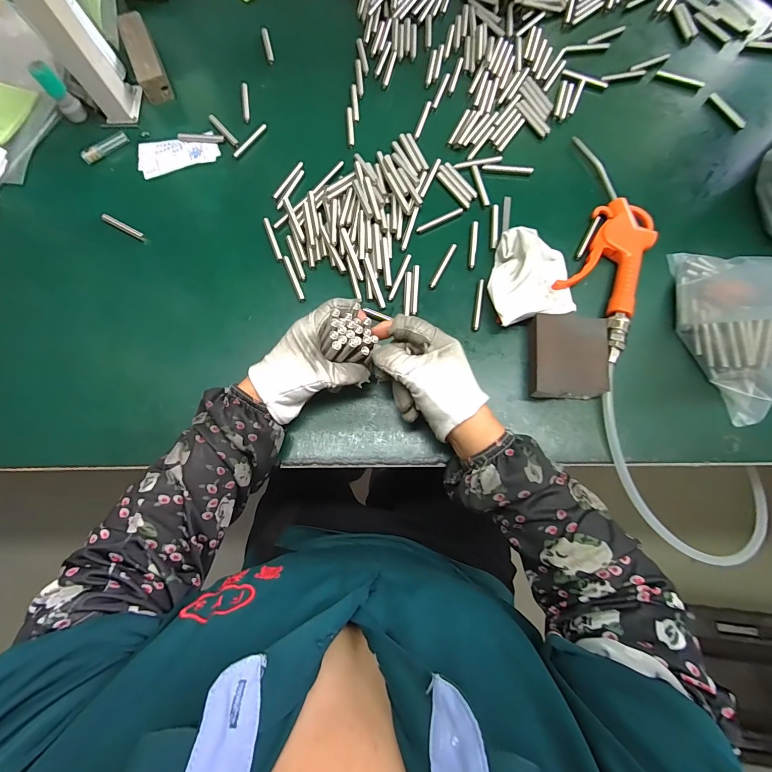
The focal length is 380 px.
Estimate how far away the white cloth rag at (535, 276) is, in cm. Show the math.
Opposite edges: (513, 227), (534, 316)
Physical size ≈ 9.5 cm
Size in pixels = √((534 − 513)² + (316 − 227)²) = 91 px
Distance = focal length × physical size / size in pixels = 380 × 9.5 / 91 = 39.7 cm
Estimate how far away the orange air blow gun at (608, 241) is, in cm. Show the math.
Opposite edges: (573, 138), (614, 364)
Physical size ≈ 25.0 cm
Size in pixels = √((614 − 573)² + (364 − 138)²) = 230 px
Distance = focal length × physical size / size in pixels = 380 × 25.0 / 230 = 41.3 cm
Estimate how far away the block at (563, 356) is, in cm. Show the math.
Opposite edges: (569, 313), (569, 398)
Physical size ≈ 8.5 cm
Size in pixels = 398 − 313 = 85 px
Distance = focal length × physical size / size in pixels = 380 × 8.5 / 85 = 38.0 cm
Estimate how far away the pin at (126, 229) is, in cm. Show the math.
Opposite edges: (100, 215), (146, 240)
Physical size ≈ 6.1 cm
Size in pixels = √((146 − 100)² + (240 − 215)²) = 52 px
Distance = focal length × physical size / size in pixels = 380 × 6.1 / 52 = 44.6 cm
